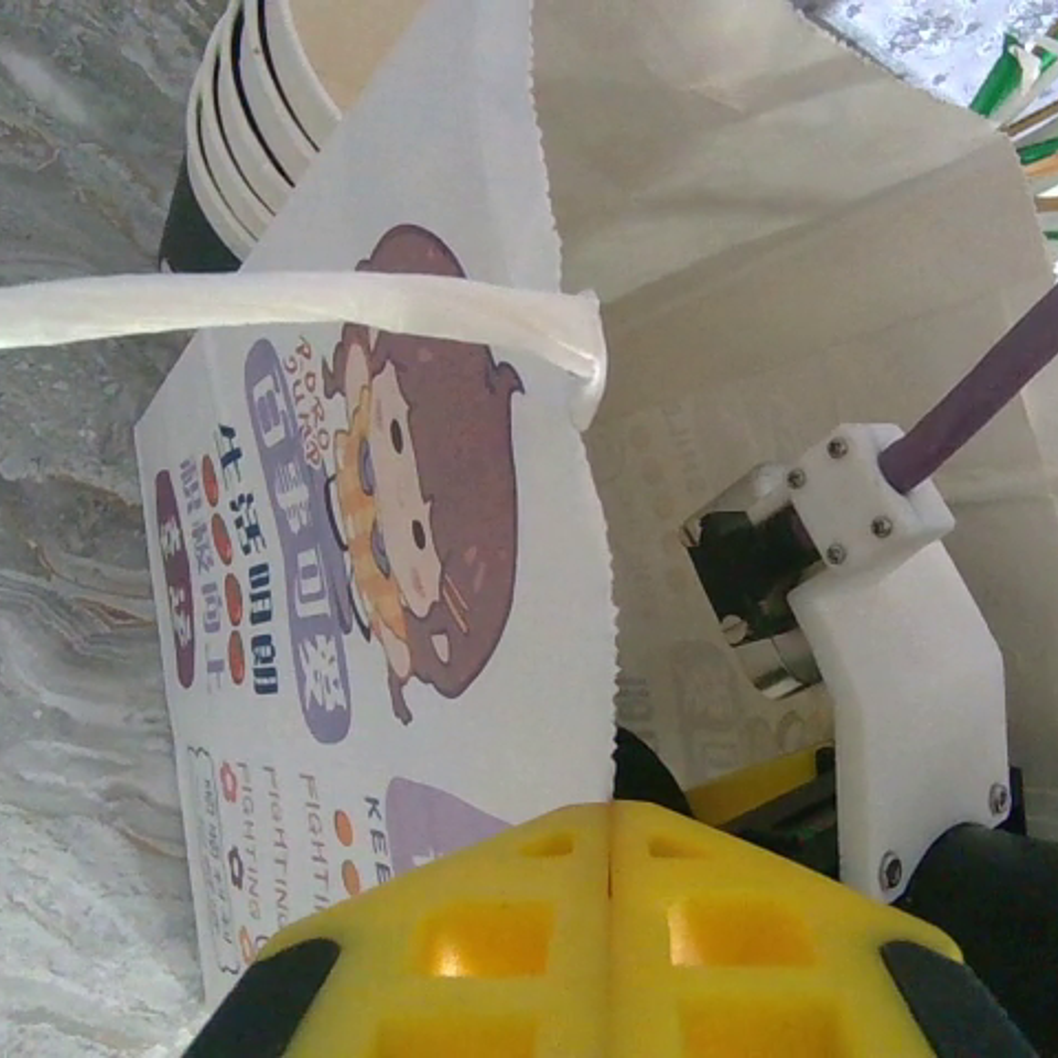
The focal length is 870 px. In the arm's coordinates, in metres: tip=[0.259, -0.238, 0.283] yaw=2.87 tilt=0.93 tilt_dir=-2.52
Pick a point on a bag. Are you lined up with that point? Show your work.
Bag: pixel (408, 441)
Where the gripper would land if lowered vertically: (112, 767)
Offset right in the image: about -0.005 m (measured in the arm's xy plane; from this camera angle, the point appears right of the landing spot)
Offset up in the image: about 0.057 m
Image right, in the arm's axes = (cos(yaw), sin(yaw)) = (cos(2.87), sin(2.87)) = (-0.963, 0.268)
Image up, in the arm's axes = (-sin(yaw), cos(yaw)) = (-0.268, -0.963)
Move = offset right * image right + offset up * image up = -0.005 * (-0.963, 0.268) + 0.057 * (-0.268, -0.963) = (-0.010, -0.056) m
New position = tip + move = (0.259, -0.238) + (-0.010, -0.056) = (0.249, -0.294) m
Length of the move = sqrt((-0.010)^2 + (-0.056)^2) = 0.057 m
Lined up (within 0.02 m)? 0.057 >= 0.02, so no
